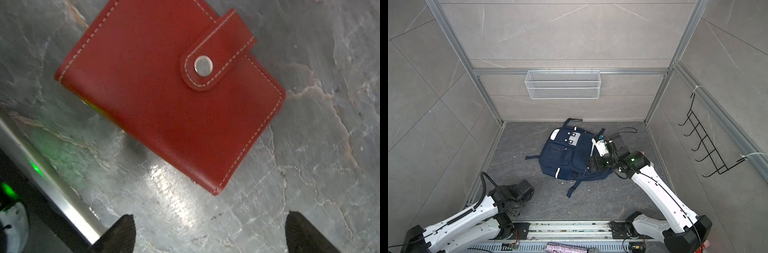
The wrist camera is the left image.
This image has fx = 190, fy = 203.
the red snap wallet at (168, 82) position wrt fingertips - 22 mm to the left, 56 mm up, 44 mm forward
